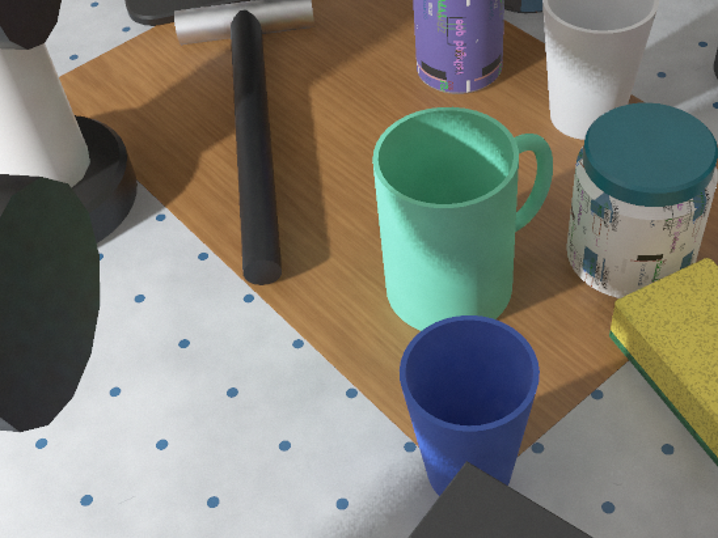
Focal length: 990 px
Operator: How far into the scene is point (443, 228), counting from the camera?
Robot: 53.4 cm.
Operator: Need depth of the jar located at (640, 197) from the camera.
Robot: 54.3 cm.
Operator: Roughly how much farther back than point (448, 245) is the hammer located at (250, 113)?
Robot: 17.5 cm.
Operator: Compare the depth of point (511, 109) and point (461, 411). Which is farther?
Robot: Point (511, 109).
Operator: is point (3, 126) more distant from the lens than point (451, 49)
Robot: No.
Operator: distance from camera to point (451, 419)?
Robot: 54.7 cm.
